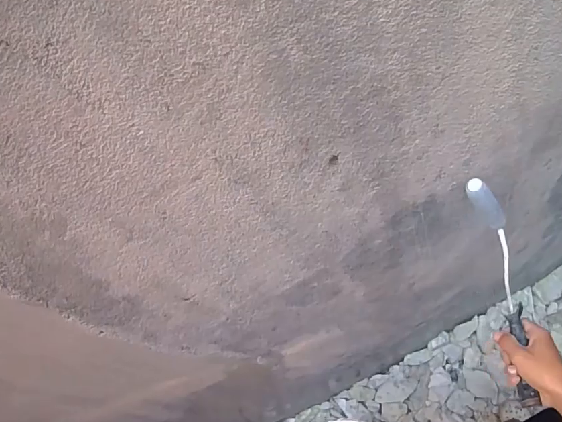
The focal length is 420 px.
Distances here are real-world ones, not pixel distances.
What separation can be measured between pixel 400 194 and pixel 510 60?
250mm

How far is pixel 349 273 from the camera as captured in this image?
71.7cm

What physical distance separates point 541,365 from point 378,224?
324 mm

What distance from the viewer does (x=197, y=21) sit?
11.73 inches

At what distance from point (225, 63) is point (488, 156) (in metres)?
0.440

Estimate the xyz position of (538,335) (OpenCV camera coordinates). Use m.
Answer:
(0.312, 0.155, 0.422)

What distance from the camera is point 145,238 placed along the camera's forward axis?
0.465 metres

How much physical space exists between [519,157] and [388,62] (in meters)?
0.370

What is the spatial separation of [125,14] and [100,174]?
0.514 feet

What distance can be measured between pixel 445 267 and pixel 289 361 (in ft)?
1.418

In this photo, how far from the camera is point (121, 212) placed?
420mm

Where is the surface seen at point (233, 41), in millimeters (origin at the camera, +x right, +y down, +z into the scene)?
(-46, -138, 324)

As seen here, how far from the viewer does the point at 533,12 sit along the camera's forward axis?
1.209 feet

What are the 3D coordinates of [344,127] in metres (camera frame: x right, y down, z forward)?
(0.067, -0.091, 0.444)

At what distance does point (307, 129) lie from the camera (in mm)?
428

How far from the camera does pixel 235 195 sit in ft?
1.541

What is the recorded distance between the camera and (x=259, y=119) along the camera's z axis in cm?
39.9

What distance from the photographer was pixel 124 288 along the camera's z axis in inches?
20.37
